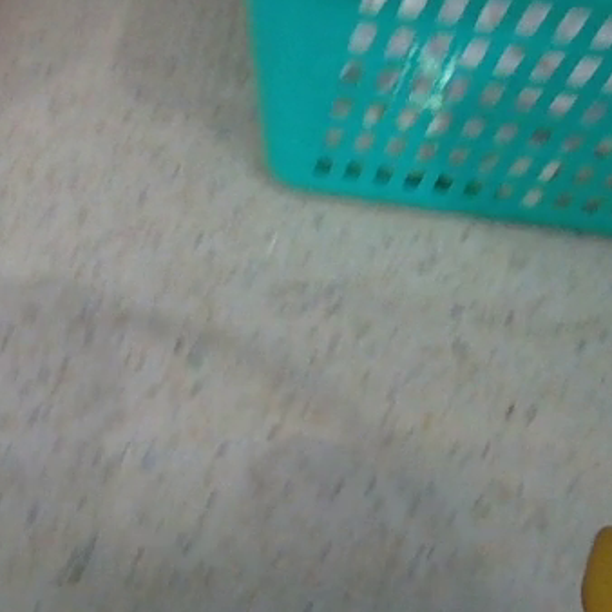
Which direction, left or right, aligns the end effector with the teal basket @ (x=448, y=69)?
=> Right.
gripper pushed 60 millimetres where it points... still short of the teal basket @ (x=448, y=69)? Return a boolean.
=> True
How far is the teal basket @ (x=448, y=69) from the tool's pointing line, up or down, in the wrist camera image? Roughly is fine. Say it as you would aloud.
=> Up: forty-three millimetres.
